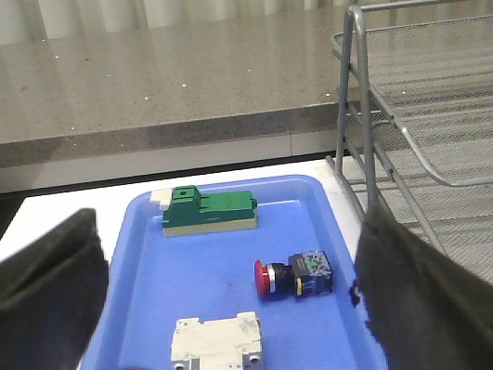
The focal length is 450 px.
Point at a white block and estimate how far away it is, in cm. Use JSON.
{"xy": [217, 349], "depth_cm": 38.7}
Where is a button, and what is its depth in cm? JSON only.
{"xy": [292, 277], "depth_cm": 46.7}
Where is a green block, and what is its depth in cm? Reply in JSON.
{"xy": [209, 209], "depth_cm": 57.1}
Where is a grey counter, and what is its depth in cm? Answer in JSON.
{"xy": [124, 85], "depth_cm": 84.0}
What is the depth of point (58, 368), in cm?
8.7
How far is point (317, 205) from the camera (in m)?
0.571
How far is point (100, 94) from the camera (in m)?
0.813
